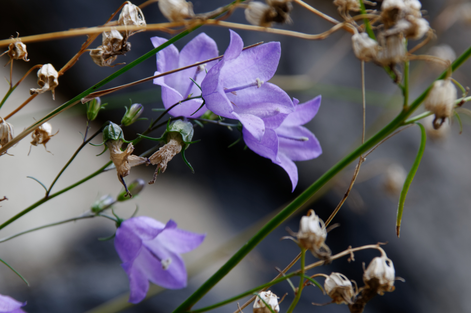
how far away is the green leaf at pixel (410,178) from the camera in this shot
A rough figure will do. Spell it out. Six centimetres
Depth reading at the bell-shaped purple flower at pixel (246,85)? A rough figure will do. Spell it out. Seven centimetres
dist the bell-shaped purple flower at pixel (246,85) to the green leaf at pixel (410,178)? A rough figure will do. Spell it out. Three centimetres
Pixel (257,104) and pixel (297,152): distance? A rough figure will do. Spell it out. Two centimetres
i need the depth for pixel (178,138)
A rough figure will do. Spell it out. Seven centimetres
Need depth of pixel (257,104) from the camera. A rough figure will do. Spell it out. Seven centimetres
